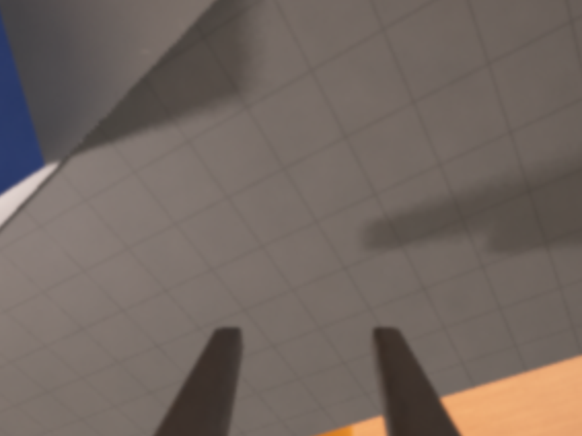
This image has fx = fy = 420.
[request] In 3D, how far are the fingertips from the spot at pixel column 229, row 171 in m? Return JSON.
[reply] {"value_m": 0.045}
